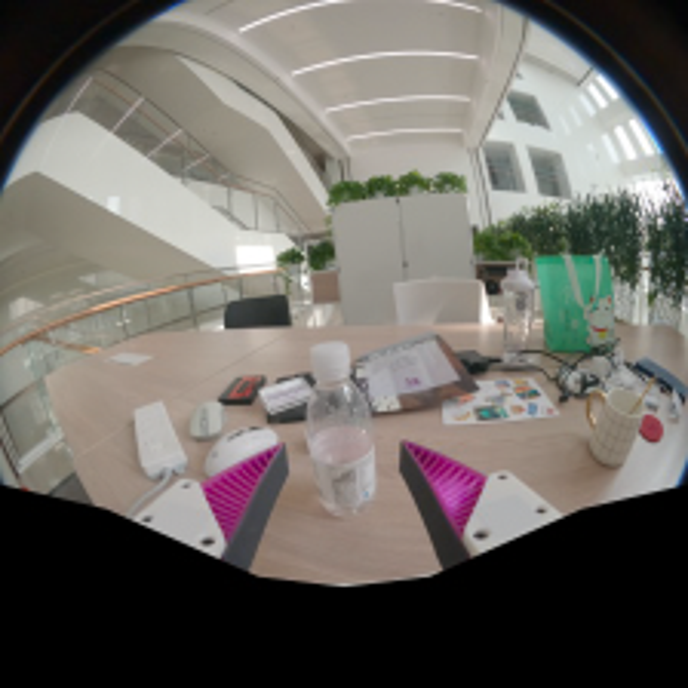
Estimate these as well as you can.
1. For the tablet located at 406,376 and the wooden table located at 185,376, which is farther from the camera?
the wooden table
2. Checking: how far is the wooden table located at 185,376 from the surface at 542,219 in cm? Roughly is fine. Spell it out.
four hundred sixty-eight centimetres
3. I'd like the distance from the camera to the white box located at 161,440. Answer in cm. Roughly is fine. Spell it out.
thirty-one centimetres
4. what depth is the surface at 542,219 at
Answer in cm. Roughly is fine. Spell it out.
two hundred ninety-eight centimetres
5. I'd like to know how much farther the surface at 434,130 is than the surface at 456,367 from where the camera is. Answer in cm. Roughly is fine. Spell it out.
five hundred two centimetres
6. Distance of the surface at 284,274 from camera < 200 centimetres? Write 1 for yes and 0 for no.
0
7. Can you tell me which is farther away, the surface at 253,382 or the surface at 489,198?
the surface at 489,198
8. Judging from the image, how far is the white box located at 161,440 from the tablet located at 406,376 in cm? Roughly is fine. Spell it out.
forty-four centimetres
